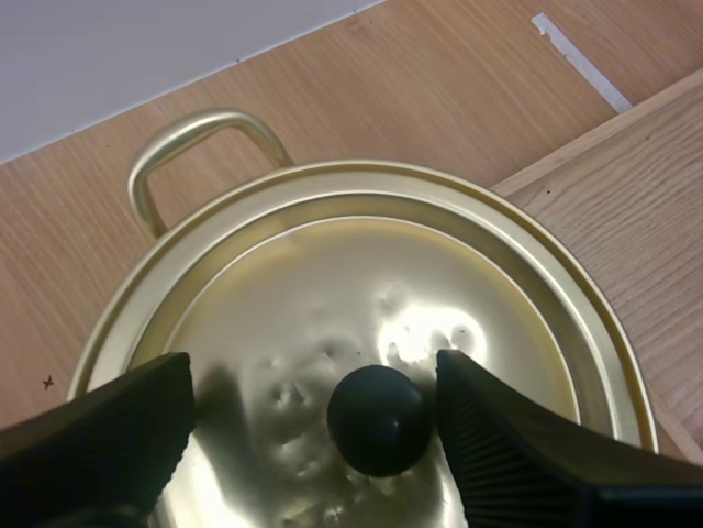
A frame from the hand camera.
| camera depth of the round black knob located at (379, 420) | 3.9 in |
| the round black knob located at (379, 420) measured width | 1.1 in |
